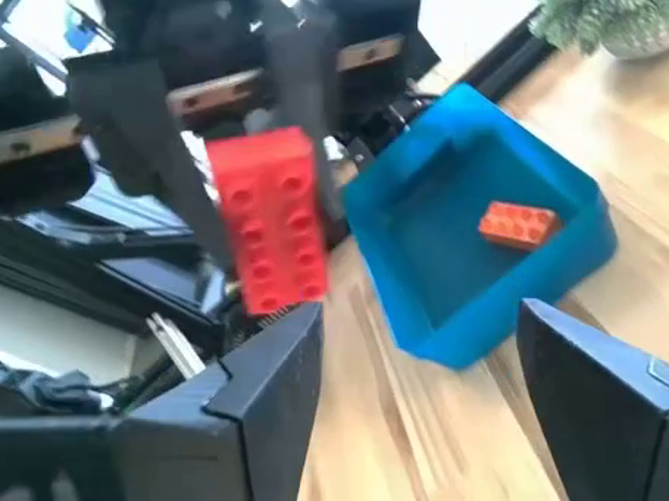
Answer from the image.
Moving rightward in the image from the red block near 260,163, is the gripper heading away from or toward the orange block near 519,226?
toward
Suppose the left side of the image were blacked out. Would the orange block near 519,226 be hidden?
no
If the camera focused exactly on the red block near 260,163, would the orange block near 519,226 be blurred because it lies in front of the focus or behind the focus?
behind the focus
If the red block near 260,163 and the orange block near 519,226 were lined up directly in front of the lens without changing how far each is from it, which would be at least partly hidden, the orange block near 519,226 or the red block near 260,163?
the orange block
